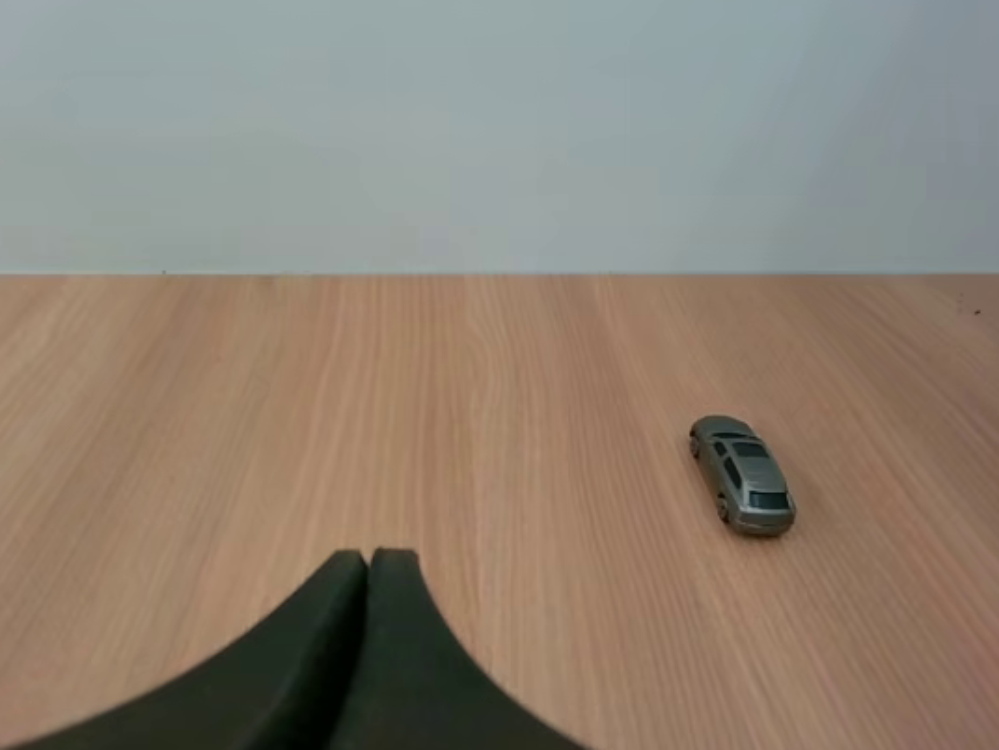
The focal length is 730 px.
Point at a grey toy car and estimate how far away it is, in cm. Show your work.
Position in the image: (744, 478)
Edge pixels: (713, 489), (774, 461)
Size in pixels = sqrt((774 - 713)^2 + (489 - 461)^2) = 67 px
Physical size ≈ 2.7 cm
Distance = focal length * physical size / size in pixels = 730 * 2.7 / 67 = 29.4 cm
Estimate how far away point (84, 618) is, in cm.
25.9
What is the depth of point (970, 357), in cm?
40.5
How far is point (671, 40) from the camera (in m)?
0.406
